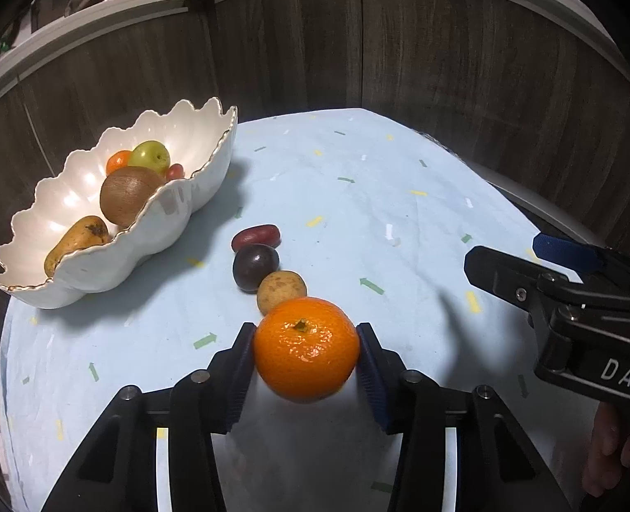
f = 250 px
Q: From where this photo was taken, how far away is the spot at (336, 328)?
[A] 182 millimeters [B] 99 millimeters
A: B
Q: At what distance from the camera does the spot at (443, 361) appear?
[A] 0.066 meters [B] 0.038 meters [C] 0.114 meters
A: C
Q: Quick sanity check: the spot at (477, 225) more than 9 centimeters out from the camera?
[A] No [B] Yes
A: B
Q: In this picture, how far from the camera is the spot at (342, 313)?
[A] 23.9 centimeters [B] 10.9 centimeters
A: B
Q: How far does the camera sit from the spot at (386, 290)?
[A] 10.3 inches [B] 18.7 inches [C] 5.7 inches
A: C
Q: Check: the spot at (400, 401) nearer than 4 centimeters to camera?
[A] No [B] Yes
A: A
